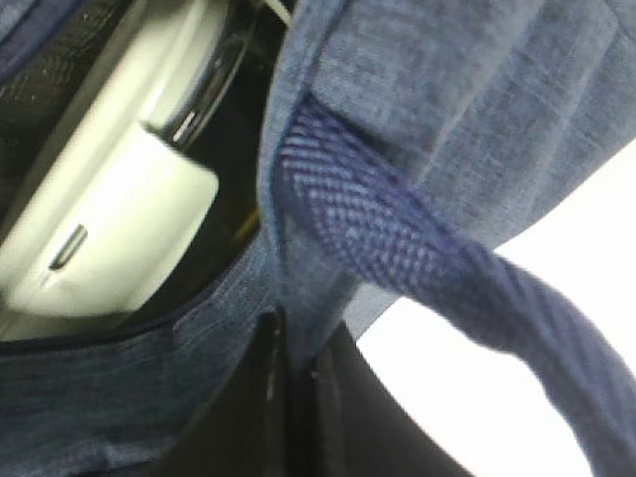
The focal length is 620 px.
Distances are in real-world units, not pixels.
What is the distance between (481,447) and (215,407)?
224mm

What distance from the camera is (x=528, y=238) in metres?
0.267

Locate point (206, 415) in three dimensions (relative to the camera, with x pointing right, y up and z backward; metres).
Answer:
(-0.015, -0.023, -0.083)

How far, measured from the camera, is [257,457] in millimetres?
73

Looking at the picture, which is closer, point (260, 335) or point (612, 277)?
point (260, 335)

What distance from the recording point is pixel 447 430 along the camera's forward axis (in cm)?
28.4

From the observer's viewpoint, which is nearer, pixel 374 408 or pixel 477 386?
pixel 374 408

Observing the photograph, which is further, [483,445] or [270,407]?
[483,445]

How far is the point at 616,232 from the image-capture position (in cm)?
25.7

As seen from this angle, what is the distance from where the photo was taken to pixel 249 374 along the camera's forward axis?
9.3 cm

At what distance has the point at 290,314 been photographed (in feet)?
0.351

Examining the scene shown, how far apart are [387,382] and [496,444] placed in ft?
0.176

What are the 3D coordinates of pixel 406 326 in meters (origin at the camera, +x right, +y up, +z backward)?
(0.041, -0.040, -0.288)

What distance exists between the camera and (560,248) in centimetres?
26.4

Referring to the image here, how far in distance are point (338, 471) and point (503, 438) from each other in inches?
9.02

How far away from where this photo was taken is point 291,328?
106mm

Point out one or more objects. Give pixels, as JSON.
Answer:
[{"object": "handle", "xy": [442, 275]}]
